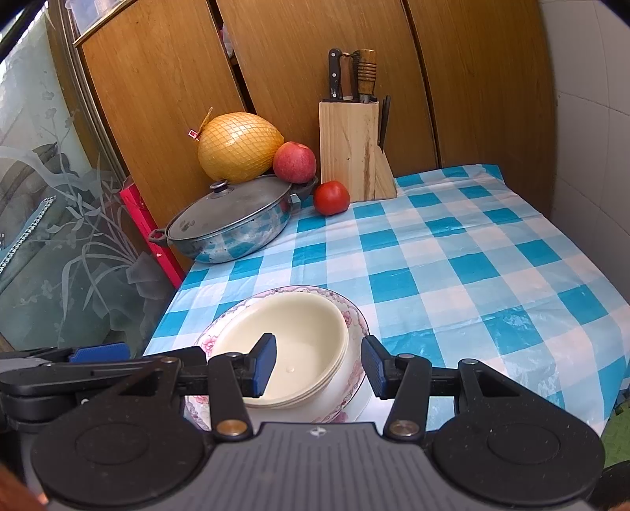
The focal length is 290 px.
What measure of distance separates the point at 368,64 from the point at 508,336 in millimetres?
468

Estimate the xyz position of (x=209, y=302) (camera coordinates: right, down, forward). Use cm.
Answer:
(-16.8, 4.5, 43.4)

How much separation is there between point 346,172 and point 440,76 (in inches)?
12.21

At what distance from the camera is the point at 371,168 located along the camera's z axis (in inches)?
21.23

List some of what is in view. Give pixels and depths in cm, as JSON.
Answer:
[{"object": "cream bowl", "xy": [299, 346], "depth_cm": 23.5}, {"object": "flowered dish", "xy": [354, 314], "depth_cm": 21.9}]

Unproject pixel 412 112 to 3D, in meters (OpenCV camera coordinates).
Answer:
(0.205, -0.351, 0.546)

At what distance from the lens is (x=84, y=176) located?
64.7 cm

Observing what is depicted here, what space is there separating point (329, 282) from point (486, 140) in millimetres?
530

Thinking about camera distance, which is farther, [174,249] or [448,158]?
[174,249]

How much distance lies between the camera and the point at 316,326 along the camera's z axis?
23.0cm

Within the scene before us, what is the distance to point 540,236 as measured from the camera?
352mm

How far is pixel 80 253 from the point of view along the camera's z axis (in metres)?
0.608

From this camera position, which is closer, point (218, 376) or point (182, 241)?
point (218, 376)

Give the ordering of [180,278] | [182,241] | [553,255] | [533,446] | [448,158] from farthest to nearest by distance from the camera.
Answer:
[180,278], [448,158], [182,241], [553,255], [533,446]

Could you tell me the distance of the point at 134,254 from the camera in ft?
2.689

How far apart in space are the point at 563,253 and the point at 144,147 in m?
0.889

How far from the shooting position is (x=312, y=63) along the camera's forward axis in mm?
488

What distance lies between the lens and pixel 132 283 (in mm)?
797
